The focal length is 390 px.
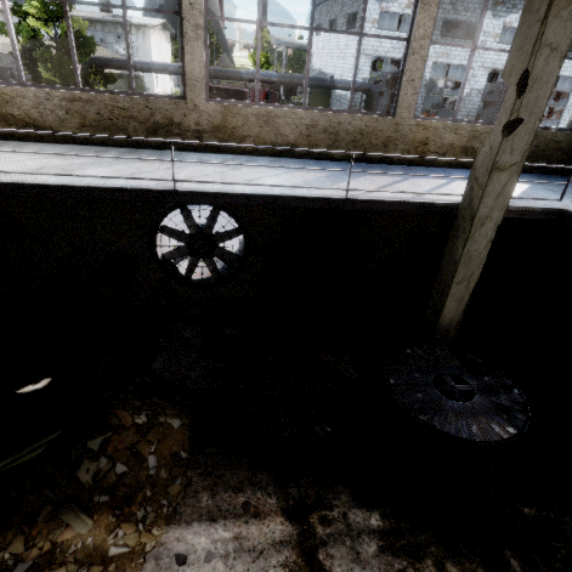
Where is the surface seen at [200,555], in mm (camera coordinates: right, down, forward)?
(-1143, 3638, 5165)

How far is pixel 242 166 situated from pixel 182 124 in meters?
1.54

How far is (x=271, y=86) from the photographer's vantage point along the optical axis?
206 feet

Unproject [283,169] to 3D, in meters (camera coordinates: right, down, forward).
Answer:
(-0.04, -2.14, 7.22)

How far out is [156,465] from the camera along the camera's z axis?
6.01 m

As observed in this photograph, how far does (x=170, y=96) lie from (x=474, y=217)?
18.8 feet

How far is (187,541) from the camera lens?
5.31 m

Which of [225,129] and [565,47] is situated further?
[225,129]

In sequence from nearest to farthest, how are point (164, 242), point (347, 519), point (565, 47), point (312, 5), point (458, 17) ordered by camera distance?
point (565, 47) < point (347, 519) < point (312, 5) < point (164, 242) < point (458, 17)

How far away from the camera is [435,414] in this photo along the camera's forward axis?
211 inches

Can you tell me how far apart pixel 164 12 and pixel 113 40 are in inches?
2438

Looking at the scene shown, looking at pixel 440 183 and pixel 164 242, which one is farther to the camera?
pixel 164 242

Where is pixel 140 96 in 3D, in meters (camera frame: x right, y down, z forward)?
(-2.67, -3.47, 7.25)

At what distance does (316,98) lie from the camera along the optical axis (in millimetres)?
33240

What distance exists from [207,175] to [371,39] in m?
26.3

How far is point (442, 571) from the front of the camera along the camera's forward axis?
205 inches

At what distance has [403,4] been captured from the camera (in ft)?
85.6

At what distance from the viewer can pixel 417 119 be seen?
313 inches

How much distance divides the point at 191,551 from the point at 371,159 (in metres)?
7.63

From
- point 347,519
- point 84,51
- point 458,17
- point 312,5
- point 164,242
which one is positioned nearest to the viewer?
point 347,519

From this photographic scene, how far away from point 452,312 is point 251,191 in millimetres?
3943

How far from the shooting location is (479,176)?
5.70 m

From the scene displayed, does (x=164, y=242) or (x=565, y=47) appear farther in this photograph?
(x=164, y=242)
